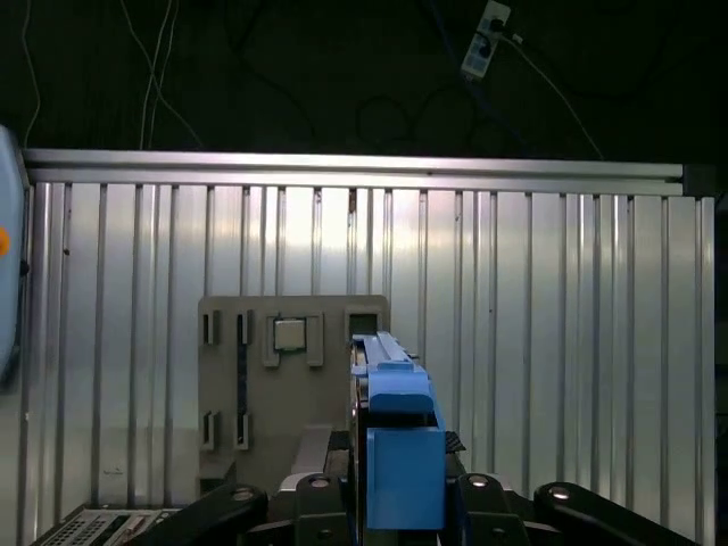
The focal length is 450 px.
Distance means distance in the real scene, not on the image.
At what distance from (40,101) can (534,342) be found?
1.553m

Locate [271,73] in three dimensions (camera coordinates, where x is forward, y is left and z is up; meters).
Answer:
(1.343, 0.269, 0.613)

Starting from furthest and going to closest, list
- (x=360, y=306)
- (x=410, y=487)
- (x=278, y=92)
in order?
(x=278, y=92)
(x=360, y=306)
(x=410, y=487)

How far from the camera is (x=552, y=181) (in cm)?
51.3

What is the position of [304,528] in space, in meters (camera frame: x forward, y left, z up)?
(0.089, 0.011, -0.049)

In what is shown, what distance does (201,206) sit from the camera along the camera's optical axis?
50.6cm

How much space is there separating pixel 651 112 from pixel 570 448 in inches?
51.54

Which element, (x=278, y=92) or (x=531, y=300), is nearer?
(x=531, y=300)

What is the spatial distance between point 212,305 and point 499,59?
1260mm

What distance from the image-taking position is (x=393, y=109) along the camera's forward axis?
1349 millimetres

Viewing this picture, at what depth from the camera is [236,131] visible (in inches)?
52.60

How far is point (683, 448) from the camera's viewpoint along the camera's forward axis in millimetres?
511

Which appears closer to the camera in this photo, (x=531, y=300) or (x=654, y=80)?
(x=531, y=300)

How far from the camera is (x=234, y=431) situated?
0.469 meters

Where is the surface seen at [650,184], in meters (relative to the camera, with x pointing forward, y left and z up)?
(0.517, -0.334, 0.108)

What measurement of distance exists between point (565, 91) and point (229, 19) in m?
1.046

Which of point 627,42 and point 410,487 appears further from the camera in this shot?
point 627,42

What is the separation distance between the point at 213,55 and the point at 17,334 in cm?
113.2

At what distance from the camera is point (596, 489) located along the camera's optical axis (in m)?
0.508

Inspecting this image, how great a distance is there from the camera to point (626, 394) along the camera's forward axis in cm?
51.0

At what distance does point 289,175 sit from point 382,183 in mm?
105

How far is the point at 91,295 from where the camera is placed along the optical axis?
0.500 m

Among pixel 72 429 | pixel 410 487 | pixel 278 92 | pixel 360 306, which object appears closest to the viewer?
pixel 410 487
